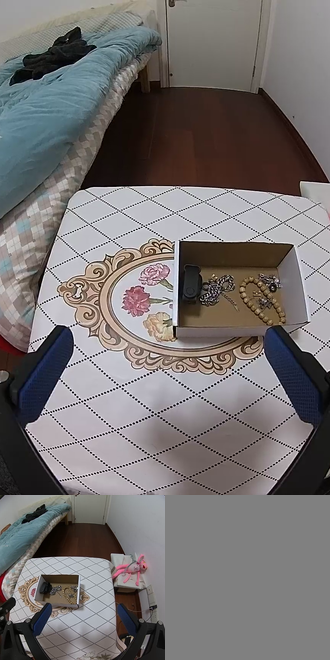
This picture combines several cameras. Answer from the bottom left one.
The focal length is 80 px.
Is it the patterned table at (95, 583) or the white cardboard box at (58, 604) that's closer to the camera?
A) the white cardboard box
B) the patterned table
A
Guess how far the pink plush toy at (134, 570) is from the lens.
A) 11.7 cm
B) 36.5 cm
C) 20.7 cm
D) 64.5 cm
D
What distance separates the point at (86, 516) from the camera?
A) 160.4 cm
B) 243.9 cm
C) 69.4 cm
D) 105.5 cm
A
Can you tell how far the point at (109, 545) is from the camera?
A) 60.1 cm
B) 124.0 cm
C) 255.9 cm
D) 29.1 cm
B
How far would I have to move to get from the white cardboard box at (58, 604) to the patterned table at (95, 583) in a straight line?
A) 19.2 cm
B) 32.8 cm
A
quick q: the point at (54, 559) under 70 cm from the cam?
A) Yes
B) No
A
